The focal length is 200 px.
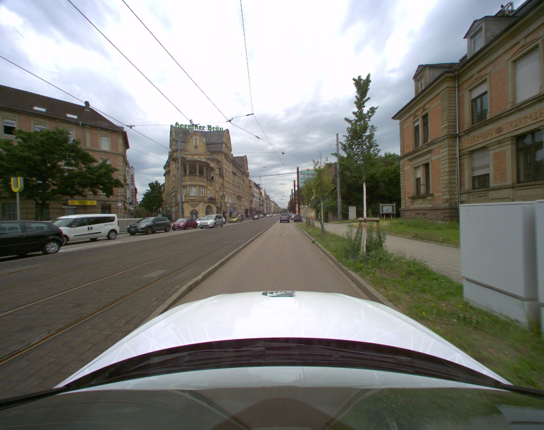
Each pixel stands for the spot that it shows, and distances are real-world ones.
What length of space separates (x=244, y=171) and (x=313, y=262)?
1448 cm

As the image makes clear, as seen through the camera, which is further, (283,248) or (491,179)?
(491,179)

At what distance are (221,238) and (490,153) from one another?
17377 mm

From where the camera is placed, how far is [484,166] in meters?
13.1

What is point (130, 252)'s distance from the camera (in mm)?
8502

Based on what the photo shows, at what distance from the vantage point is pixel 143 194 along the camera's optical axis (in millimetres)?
61771

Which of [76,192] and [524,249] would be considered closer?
[524,249]

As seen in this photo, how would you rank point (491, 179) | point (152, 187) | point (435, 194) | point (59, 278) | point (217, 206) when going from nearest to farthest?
point (59, 278) < point (491, 179) < point (435, 194) < point (217, 206) < point (152, 187)

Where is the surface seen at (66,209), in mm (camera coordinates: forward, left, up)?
(29647, 30575, 684)

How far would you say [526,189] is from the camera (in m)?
10.7

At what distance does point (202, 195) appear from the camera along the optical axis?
41.2m

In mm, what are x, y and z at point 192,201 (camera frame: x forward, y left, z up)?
(39736, 16262, 2344)

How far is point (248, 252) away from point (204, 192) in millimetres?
36325

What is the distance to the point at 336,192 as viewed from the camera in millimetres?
31608

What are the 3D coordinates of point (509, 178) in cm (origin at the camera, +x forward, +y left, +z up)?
(1147, -1317, 194)

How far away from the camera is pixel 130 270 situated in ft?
18.3

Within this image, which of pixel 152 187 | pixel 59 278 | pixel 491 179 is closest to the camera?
pixel 59 278

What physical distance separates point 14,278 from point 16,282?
47 centimetres

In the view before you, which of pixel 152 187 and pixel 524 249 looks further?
pixel 152 187

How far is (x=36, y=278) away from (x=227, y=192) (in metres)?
55.6

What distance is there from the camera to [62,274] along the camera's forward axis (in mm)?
5375

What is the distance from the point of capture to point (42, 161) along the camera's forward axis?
21.3m

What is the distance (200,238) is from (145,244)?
3002mm
